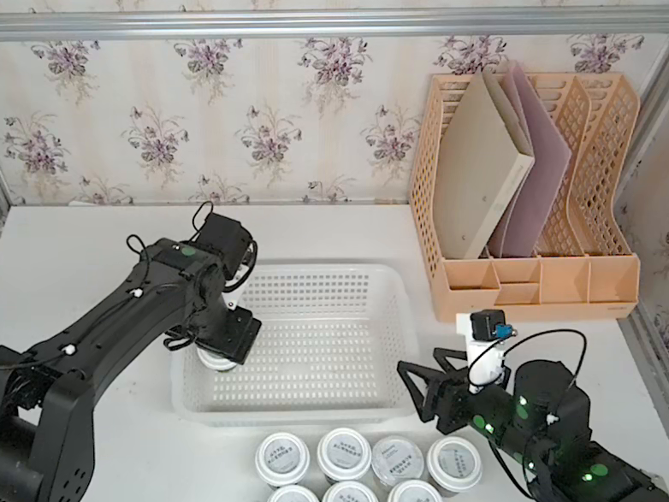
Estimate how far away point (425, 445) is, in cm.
85.6
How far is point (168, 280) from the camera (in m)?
0.62
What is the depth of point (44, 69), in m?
1.05
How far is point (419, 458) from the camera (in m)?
0.85
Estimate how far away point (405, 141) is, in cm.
117.8
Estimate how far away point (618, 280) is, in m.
1.07
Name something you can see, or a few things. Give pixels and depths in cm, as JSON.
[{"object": "peach plastic file organizer", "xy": [515, 179], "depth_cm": 90.1}, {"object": "purple folder", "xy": [518, 235], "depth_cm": 106.5}, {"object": "beige folder", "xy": [480, 146], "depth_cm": 101.3}]
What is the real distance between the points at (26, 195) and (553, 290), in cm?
100.4
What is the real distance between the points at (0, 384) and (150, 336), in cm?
14.8
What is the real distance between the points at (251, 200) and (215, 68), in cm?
28.9
